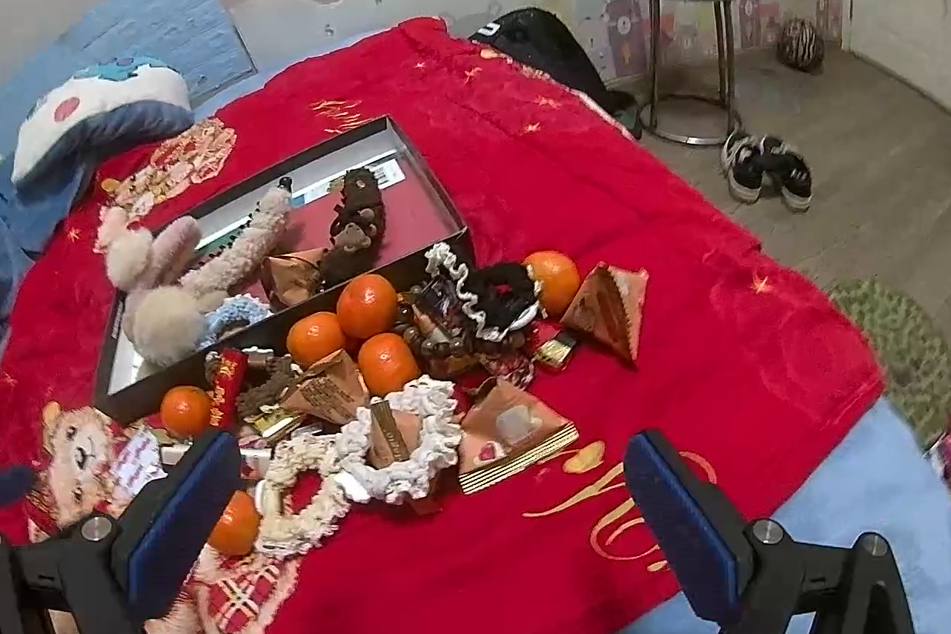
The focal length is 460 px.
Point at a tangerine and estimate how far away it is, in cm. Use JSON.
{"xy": [388, 362], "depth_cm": 24.5}
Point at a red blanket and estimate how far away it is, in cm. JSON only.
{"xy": [404, 623], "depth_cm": 16.3}
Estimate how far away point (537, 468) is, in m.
0.203
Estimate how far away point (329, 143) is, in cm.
42.8
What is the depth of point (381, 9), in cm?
102.5
